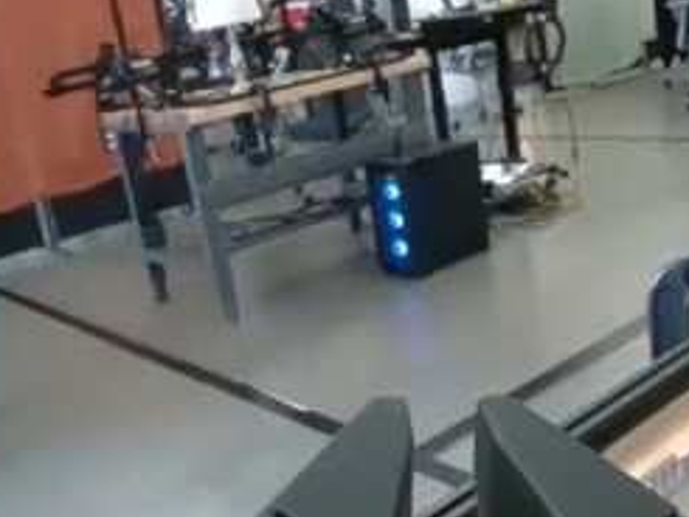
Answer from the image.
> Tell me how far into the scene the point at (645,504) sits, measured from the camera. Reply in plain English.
From the lens, the point at (645,504) is about 7.6 cm away.
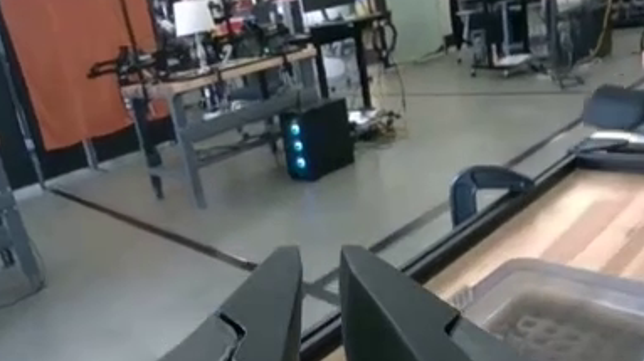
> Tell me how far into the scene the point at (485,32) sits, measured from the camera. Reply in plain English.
From the lens, the point at (485,32) is about 572.4 cm away.
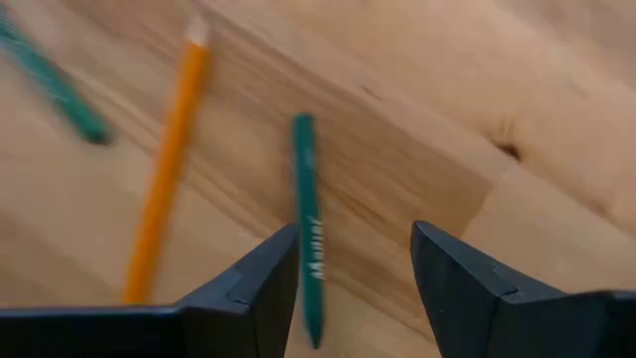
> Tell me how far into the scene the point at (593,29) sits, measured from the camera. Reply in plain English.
From the lens, the point at (593,29) is about 12.3 cm away.
